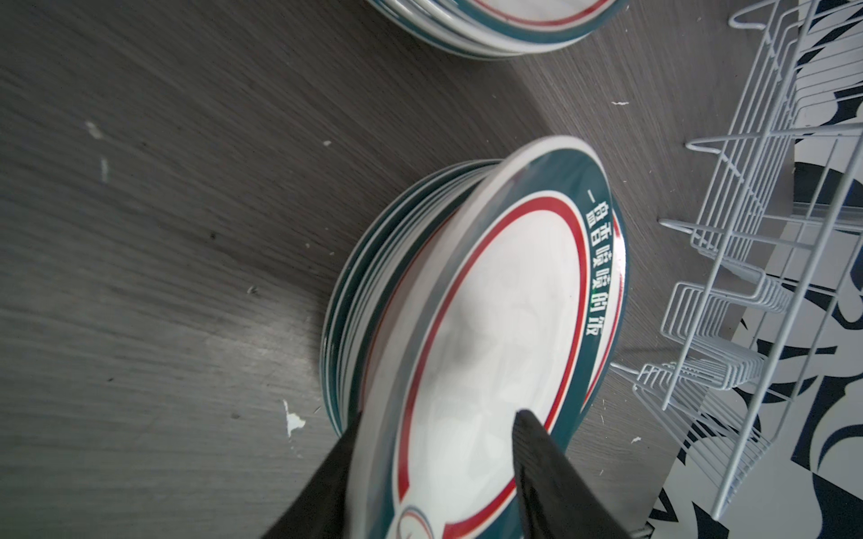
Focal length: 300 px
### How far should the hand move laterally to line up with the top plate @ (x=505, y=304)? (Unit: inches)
1.2 to the right

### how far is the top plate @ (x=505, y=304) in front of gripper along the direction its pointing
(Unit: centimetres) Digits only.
5.6

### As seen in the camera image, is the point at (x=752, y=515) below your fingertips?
yes

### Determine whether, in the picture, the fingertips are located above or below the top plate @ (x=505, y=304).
below

